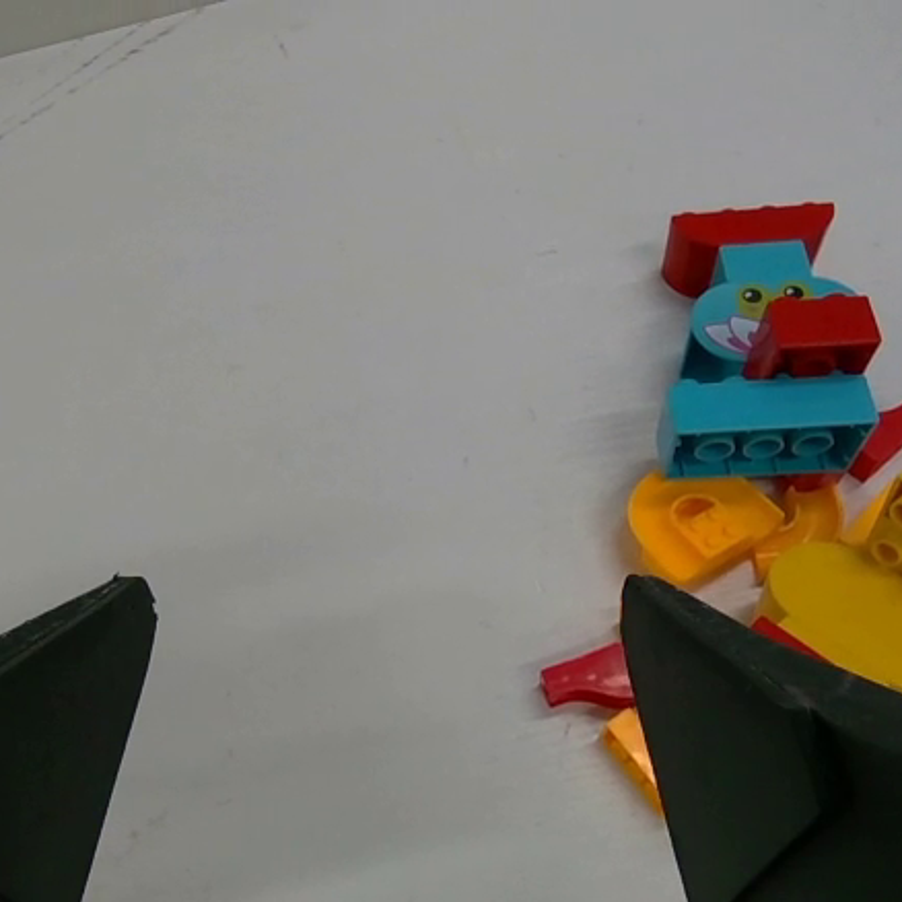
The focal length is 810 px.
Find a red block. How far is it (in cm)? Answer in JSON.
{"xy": [814, 334], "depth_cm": 25.2}
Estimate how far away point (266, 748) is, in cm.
27.6
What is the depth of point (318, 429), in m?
0.337
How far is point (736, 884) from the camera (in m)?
0.099
